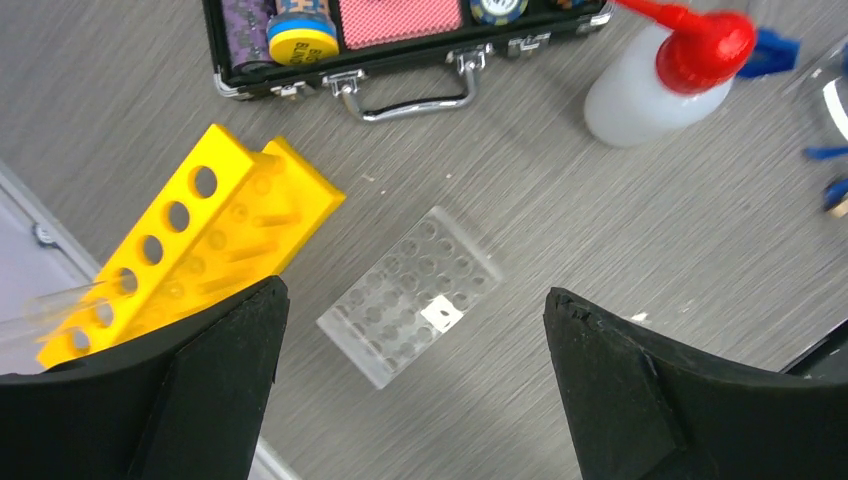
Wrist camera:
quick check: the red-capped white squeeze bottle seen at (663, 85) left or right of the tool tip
Right
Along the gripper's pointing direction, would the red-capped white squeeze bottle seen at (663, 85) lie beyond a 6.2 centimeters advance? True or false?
True
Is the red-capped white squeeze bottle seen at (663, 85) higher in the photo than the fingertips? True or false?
True
